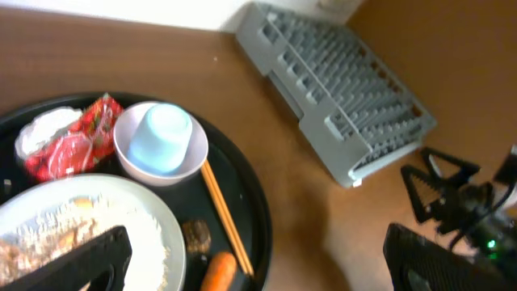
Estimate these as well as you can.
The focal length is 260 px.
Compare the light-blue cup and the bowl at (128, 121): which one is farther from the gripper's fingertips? bowl
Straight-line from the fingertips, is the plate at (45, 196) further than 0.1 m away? yes
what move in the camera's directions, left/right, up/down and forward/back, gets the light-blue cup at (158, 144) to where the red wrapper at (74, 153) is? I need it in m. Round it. 0.10 to the left; 0.01 down; 0.00 forward
